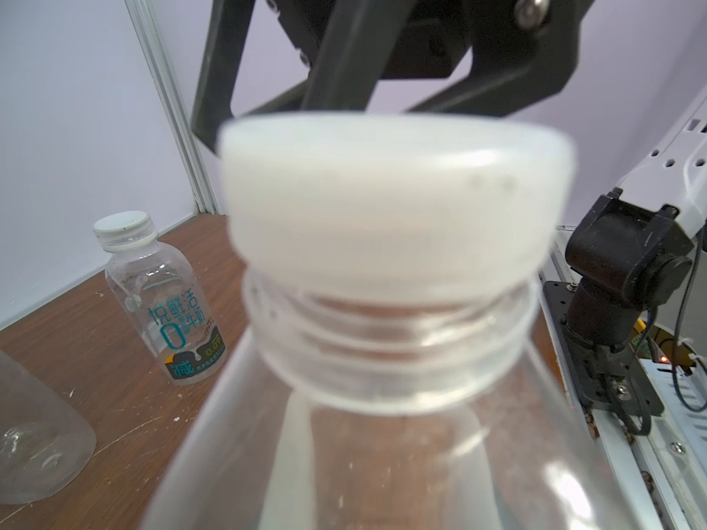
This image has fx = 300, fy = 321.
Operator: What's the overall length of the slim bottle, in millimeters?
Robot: 166 mm.
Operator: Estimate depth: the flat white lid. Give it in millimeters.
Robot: 232 mm.
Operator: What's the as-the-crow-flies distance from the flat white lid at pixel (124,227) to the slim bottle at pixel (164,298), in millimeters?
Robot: 61 mm.
